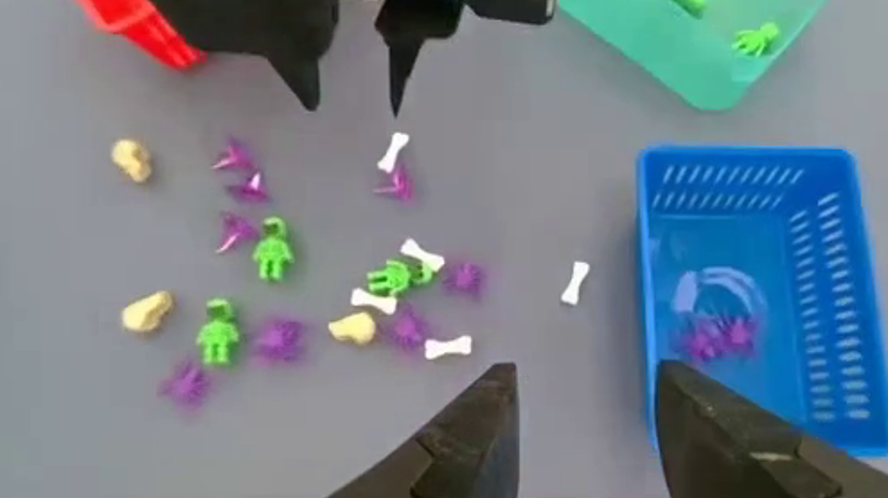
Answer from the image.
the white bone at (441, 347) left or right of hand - left
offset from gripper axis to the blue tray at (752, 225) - right by 12.1 centimetres, then down by 2.5 centimetres
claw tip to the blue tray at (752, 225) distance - 27.1 centimetres
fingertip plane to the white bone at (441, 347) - 19.1 centimetres
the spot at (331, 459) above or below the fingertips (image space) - below
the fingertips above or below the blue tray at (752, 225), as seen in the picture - below
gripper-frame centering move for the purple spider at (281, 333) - left by 14.2 centimetres, then down by 7.2 centimetres
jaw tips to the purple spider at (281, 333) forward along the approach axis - 19.0 centimetres
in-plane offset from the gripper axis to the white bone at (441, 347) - left by 5.8 centimetres, then down by 8.1 centimetres
